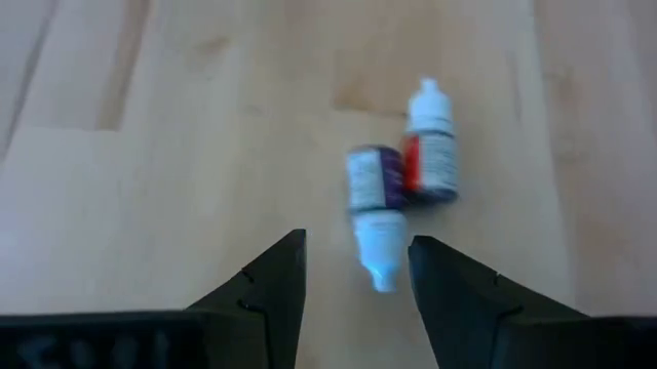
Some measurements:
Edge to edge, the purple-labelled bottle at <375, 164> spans 18mm.
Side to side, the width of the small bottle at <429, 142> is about 18mm.
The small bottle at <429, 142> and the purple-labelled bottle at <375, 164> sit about 21mm from each other.
